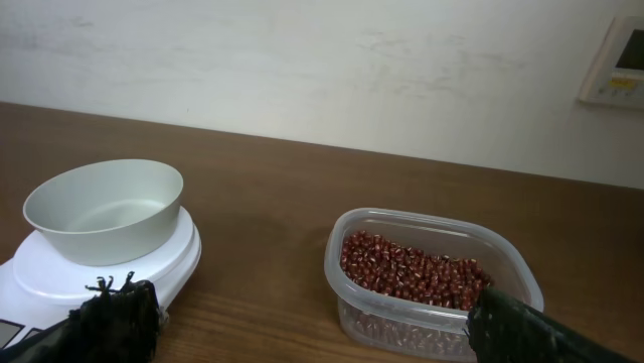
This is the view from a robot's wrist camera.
Q: To push the bowl @ 102,210 off the farther of the photo's left and right edges, which side of it do I poke, left or right?
A: left
Q: Panning which way, left or right, would bring the white scale @ 43,280 through the centre of the view before it exits?
A: left
